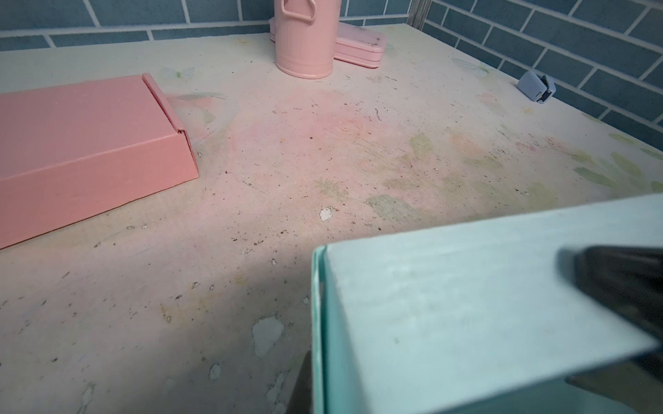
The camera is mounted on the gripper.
Query: From where the camera is, is the spot at [526, 46] the more distant one compared to the spot at [277, 104]?
Result: Yes
Query: Give me the depth of the spot at [495, 266]. Tell me briefly.
Result: About 6.2 cm from the camera.
Query: Looking at this photo, what's the depth of the spot at [383, 26]? Tell me briefly.
Result: It's roughly 56.8 cm from the lens.
Query: how about the spot at [519, 164], is it farther than 50 cm from the camera
Result: No
Query: How far is the spot at [595, 96] beyond the spot at [477, 163] as seen from the camera? Tell me briefly.
Result: Close to 17.2 cm.
